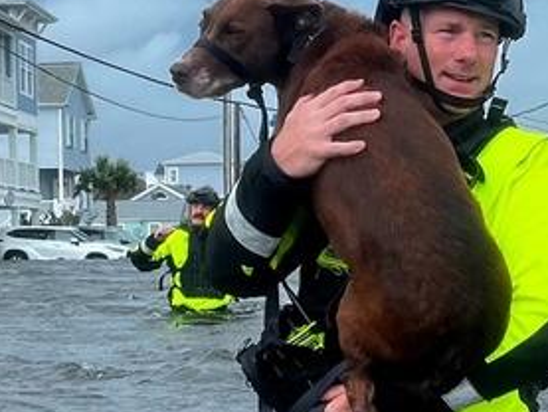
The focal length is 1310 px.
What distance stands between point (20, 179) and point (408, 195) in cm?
4791

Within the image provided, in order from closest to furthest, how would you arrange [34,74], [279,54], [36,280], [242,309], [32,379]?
[279,54], [32,379], [242,309], [36,280], [34,74]

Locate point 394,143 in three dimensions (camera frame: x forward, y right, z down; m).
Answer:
(2.91, 0.27, -0.14)

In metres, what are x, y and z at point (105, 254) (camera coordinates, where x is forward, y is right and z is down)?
(44.10, -5.63, 1.63)

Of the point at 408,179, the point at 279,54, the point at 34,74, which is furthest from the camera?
the point at 34,74

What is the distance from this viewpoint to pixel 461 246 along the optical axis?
2790 mm

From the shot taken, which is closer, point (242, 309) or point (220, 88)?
point (220, 88)

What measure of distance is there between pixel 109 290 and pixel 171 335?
9.78 metres

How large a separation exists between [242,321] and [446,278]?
35.9 ft

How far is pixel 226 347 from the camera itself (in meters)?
11.2

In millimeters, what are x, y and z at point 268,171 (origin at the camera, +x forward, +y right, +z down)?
(3085, -14, -80)

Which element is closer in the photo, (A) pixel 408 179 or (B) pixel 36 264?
(A) pixel 408 179

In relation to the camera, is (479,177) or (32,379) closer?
(479,177)

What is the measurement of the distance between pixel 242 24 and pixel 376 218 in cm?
81

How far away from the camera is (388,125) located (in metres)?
2.95

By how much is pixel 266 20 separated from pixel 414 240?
0.88m

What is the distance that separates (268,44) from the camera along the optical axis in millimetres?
3394

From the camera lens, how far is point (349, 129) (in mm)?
2941

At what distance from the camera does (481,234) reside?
112 inches

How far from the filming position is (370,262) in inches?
111

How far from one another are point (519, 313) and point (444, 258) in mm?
373

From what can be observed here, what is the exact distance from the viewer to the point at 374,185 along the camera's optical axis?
9.39ft

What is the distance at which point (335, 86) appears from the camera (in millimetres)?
3061
